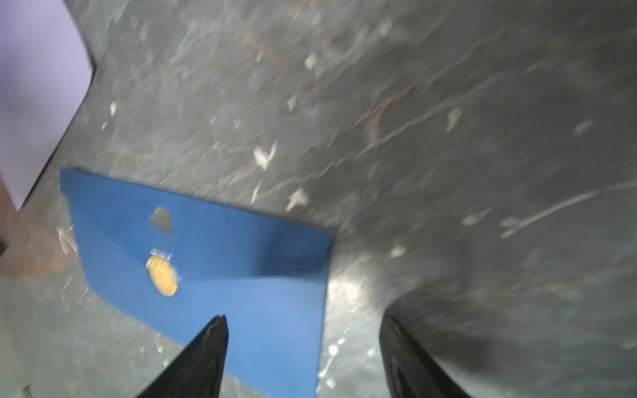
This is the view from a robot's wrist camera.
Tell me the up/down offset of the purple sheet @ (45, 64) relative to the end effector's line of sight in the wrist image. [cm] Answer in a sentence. In the wrist view, the vertical jog that puts the tool tip in line with the purple sheet @ (45, 64) is 9.8 cm up.
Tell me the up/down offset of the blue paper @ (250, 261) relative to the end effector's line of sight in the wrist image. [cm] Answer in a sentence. In the wrist view, the vertical jog that puts the tool tip in line with the blue paper @ (250, 261) is 0.8 cm up.
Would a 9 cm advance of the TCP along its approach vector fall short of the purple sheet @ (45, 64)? yep
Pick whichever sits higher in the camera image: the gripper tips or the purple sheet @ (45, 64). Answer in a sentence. The purple sheet @ (45, 64) is higher in the camera image.
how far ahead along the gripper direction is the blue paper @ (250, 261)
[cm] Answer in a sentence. The axial distance from the jaws to the blue paper @ (250, 261) is 2.9 cm.
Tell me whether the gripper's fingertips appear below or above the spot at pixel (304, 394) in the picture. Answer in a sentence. In the picture, the gripper's fingertips are above the spot at pixel (304, 394).
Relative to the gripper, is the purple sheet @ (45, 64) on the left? yep
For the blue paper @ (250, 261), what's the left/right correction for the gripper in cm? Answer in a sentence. Taken left-right from the claw, the blue paper @ (250, 261) is located 3.0 cm to the left.
